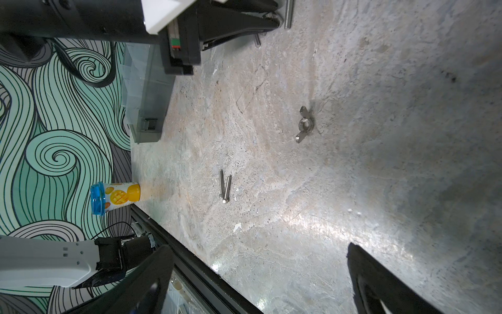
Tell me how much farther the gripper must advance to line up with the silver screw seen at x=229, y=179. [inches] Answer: 5.3 inches
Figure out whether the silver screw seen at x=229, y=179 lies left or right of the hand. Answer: left
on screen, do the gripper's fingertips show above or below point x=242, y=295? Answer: above
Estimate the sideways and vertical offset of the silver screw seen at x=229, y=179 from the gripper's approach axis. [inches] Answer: left 1.4 inches / down 1.7 inches
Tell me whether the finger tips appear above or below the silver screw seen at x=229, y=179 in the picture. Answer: below
